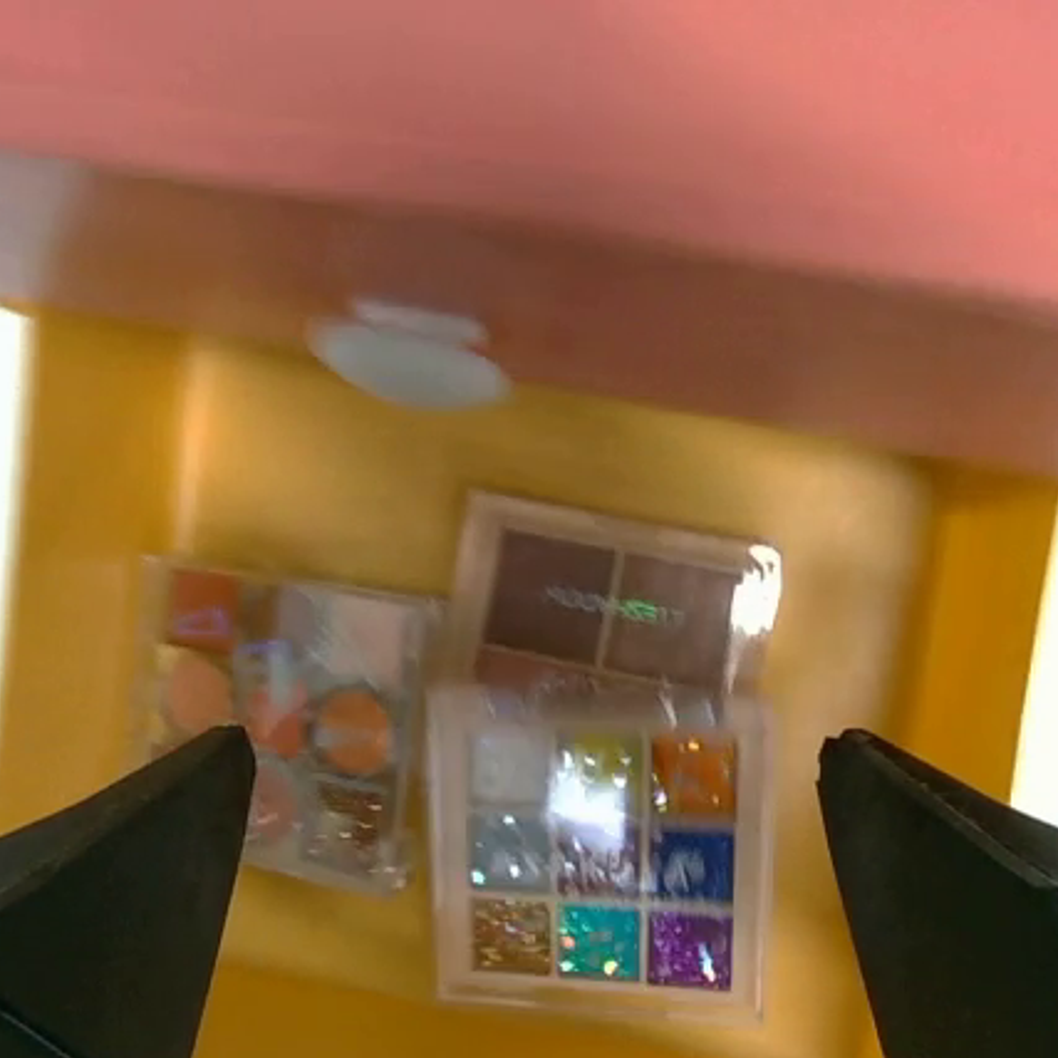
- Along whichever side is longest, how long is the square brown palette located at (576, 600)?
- 7.0 centimeters.
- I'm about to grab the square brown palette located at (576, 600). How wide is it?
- 3.8 centimeters.
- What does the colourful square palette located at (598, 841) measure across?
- 7.4 centimeters.
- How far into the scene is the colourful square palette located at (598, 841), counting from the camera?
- 21.4 centimeters.
